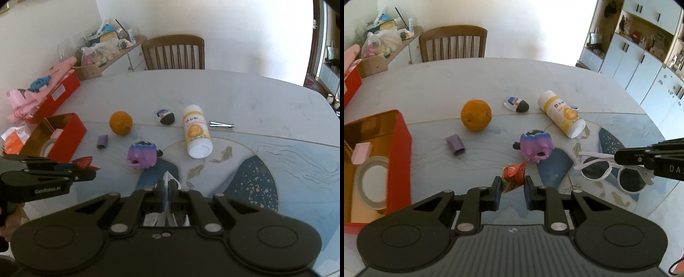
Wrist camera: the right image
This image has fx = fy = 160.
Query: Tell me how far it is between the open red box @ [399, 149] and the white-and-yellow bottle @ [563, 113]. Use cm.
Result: Looks like 28.3 centimeters.
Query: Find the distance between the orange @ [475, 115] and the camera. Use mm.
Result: It's about 246 millimeters away.
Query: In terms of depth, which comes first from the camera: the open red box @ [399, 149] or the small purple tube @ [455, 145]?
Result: Looks like the open red box.
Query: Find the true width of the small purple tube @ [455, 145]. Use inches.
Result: Best guess: 0.9 inches.
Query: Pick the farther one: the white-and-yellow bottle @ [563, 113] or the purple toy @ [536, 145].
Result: It's the white-and-yellow bottle.
